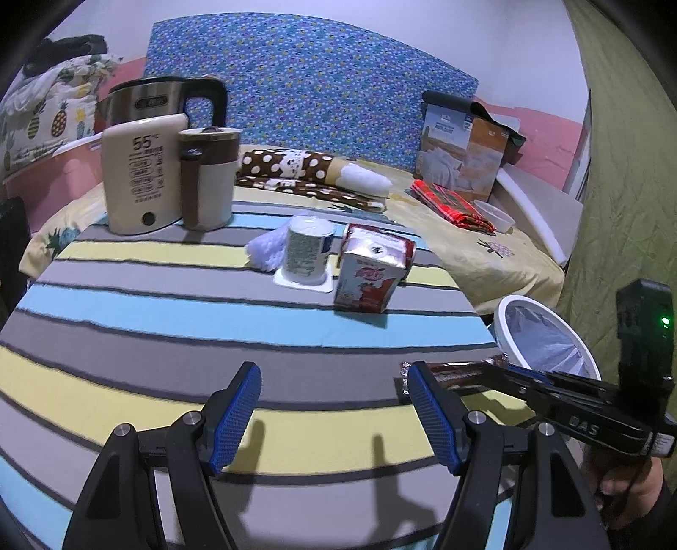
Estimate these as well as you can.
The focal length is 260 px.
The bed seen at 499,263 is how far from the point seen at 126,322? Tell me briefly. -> Best guess: 86.8 centimetres.
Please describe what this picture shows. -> A gripper with blue-padded fingers faces a striped tabletop holding an electric kettle, a drink carton and other items, with a bed in the background and a second device held by a hand at the right.
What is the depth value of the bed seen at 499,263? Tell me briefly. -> Close to 68.5 centimetres.
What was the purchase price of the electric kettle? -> The price of the kettle cannot be determined from the photo.
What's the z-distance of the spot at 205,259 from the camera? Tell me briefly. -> About 26.7 centimetres.
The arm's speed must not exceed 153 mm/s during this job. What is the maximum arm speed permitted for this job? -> The maximum permitted arm speed is 153 mm/s.
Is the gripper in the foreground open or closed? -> It is open.
